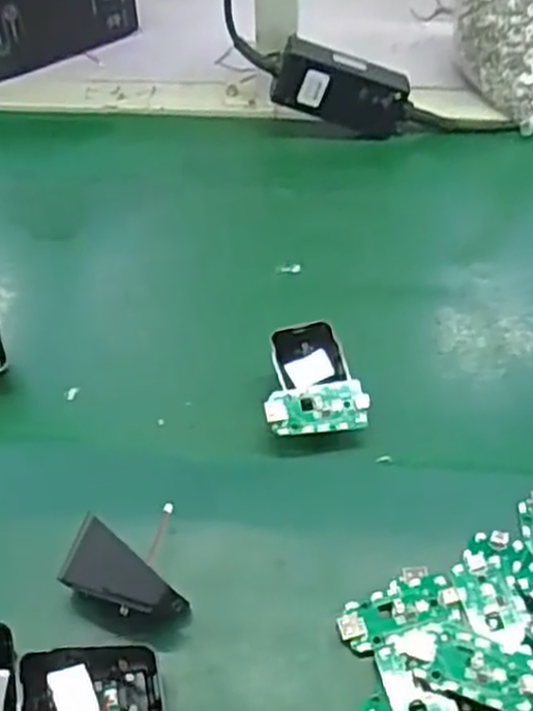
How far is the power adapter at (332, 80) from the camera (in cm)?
69.1
